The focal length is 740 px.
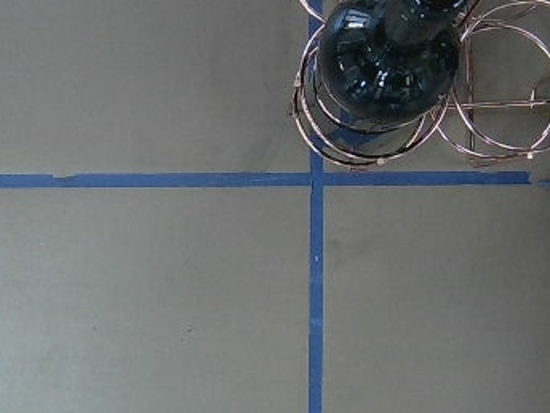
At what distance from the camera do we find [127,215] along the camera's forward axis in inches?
21.05

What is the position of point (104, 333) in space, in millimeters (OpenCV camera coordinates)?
(-124, 93, 533)

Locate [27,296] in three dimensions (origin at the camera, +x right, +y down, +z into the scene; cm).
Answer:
(-18.0, 6.6, 53.2)

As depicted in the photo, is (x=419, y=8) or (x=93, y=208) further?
(x=93, y=208)

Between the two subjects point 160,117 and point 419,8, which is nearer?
point 419,8

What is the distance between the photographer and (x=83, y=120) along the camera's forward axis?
1.754ft

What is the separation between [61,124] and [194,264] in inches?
5.47

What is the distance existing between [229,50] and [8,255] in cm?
21.7

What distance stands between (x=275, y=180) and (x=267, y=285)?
77 millimetres

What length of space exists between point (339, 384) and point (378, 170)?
0.522 ft

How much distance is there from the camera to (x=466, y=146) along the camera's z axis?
0.540 meters

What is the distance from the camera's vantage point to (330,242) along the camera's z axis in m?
0.537

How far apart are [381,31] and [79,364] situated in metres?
0.330

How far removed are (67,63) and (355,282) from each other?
10.25 inches

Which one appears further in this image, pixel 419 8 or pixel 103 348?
pixel 103 348

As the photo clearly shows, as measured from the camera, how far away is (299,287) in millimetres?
537

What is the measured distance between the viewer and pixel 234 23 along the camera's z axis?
53.8cm

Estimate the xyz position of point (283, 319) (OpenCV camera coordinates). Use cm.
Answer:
(0.6, 8.2, 53.6)

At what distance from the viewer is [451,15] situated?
0.289 meters

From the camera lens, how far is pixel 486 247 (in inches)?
21.22

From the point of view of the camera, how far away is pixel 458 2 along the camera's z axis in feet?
0.934
